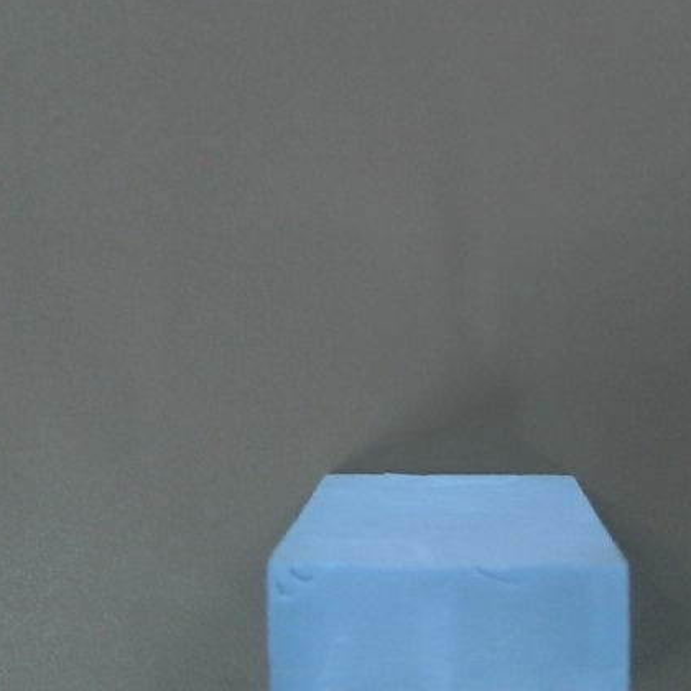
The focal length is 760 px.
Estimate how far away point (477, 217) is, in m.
0.19
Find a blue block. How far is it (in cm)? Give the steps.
Location: (413, 583)
Edge pixels: (267, 582), (627, 582)
Span in the image = 627 − 267 = 360 px
Real span ≈ 5.9 cm
Depth = focal length × real span ÷ span in the image = 760 × 5.9 ÷ 360 = 12.5 cm
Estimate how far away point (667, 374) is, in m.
0.19
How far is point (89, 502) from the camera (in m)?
0.20
